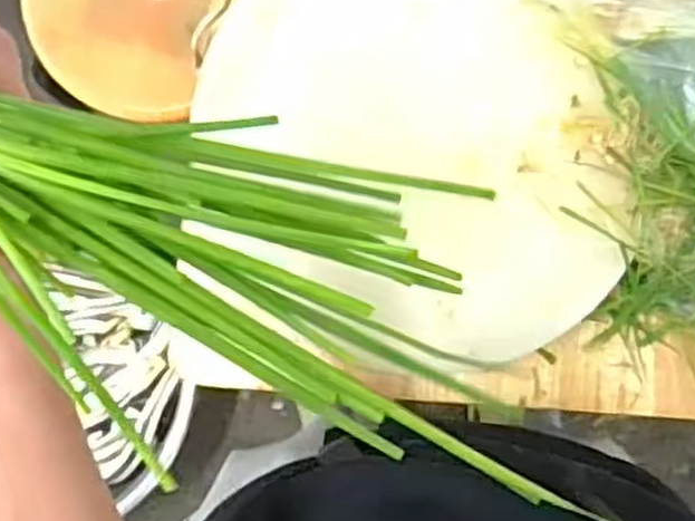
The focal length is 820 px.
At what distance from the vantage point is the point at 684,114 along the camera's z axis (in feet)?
1.918

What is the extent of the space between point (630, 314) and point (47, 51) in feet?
2.451

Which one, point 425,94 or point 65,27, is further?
point 65,27

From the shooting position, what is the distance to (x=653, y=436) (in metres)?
1.393

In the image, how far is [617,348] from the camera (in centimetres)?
65.8

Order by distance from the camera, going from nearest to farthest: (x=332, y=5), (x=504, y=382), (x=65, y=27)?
(x=332, y=5) → (x=504, y=382) → (x=65, y=27)

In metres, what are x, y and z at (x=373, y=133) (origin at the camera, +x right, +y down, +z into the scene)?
(0.021, -0.098, 0.622)

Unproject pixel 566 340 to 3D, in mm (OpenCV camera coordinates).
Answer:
(180, 66, 661)

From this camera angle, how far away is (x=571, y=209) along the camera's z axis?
62.8 cm

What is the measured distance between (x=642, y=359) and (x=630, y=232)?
0.364 ft

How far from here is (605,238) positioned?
61.6 cm

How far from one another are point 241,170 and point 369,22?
0.371 meters

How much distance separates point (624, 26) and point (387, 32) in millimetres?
188

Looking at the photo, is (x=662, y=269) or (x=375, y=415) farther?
(x=662, y=269)

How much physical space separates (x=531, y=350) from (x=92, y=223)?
1.447ft

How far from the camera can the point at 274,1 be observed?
60.8cm

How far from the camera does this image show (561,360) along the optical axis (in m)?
0.663

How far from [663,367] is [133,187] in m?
0.520

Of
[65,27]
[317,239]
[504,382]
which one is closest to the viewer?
[317,239]

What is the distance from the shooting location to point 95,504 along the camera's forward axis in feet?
1.080

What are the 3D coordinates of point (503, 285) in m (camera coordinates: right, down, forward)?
(0.121, 0.019, 0.625)

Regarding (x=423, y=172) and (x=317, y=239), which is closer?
(x=317, y=239)

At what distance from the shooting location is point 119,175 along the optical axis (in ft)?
0.854
